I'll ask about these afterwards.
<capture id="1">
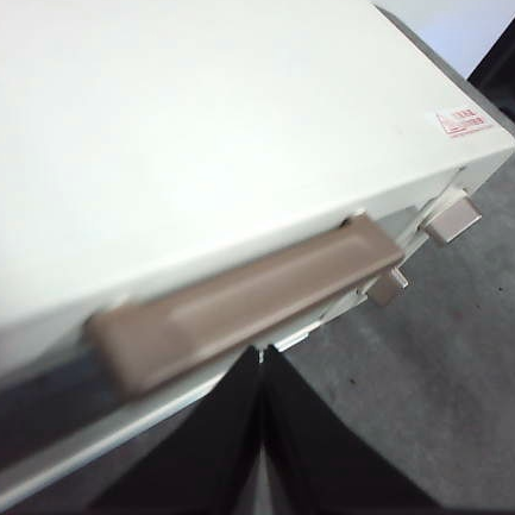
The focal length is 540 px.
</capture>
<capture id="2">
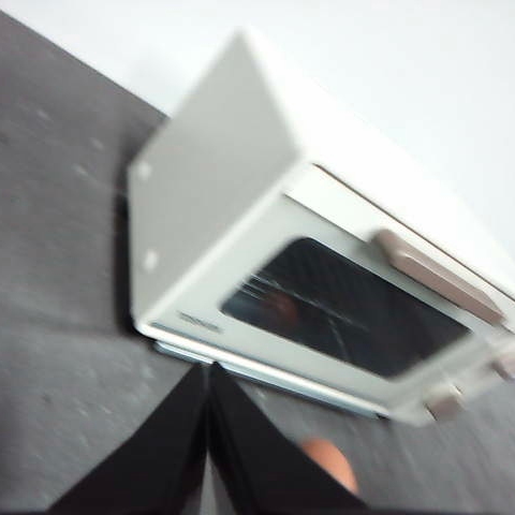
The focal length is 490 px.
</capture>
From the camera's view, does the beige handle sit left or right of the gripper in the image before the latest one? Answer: left
